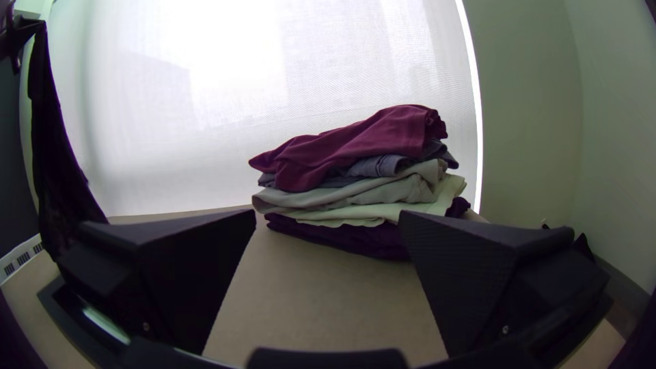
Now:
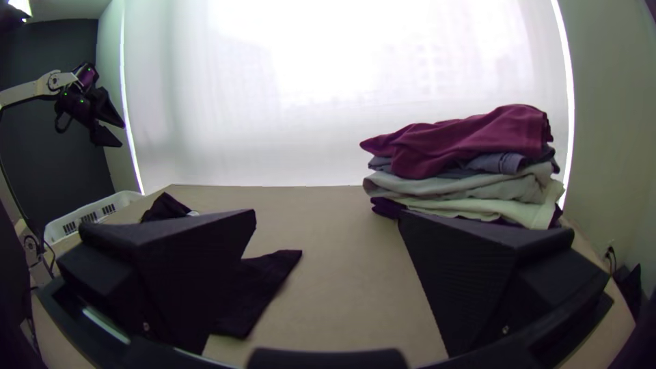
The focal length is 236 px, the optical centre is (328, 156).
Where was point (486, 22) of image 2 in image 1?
[383, 29]
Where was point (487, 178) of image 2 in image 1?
[367, 183]
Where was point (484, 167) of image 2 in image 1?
[362, 173]
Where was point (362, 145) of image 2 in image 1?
[251, 163]
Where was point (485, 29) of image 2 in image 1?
[381, 37]
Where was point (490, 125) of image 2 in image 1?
[368, 129]
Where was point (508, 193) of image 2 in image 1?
[390, 195]
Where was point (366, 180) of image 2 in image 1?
[254, 197]
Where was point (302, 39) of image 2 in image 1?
[199, 60]
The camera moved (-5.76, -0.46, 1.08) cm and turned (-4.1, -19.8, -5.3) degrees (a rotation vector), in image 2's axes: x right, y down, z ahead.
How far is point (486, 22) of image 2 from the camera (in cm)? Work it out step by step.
In image 1: (383, 29)
Lens distortion: too large to triangulate
Depth ≈ 44.3 cm
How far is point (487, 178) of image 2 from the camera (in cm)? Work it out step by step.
In image 1: (367, 183)
Lens distortion: too large to triangulate
Depth ≈ 23.6 cm
